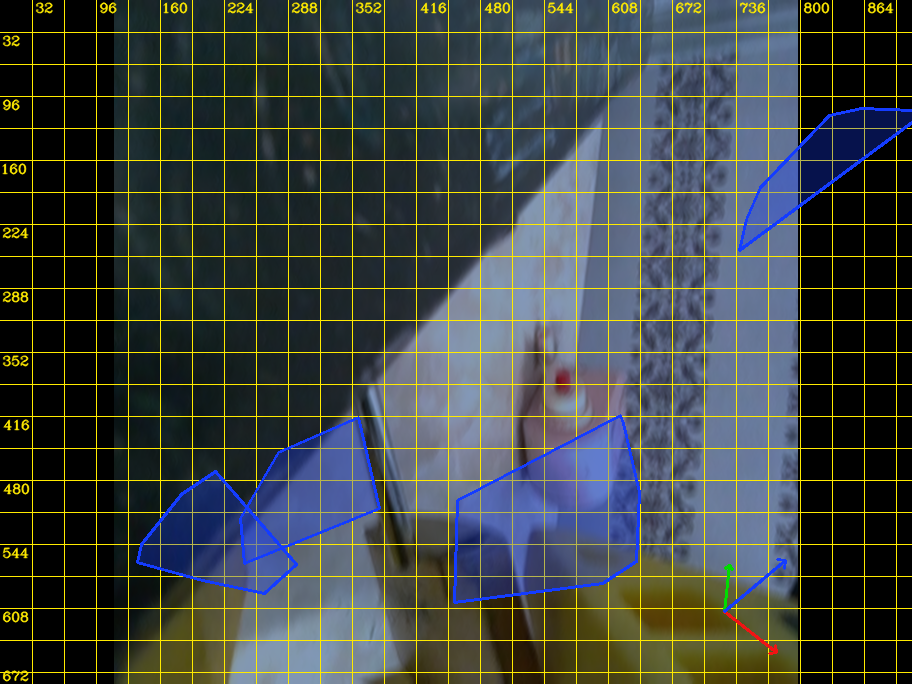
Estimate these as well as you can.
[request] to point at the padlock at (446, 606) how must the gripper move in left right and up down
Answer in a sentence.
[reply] Shift 0.9 cm right and 0.2 cm down.
